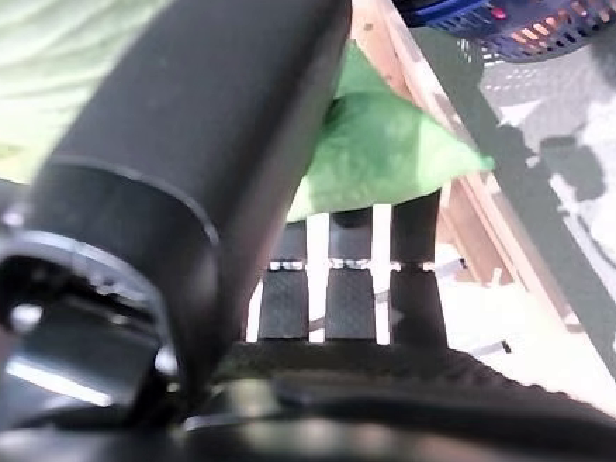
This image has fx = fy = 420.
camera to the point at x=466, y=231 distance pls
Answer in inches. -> 14.3 inches
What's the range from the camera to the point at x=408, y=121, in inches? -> 4.1 inches
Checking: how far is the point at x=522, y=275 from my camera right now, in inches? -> 9.9 inches
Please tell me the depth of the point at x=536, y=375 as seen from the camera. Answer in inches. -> 12.8 inches
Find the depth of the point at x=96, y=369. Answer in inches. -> 2.0 inches
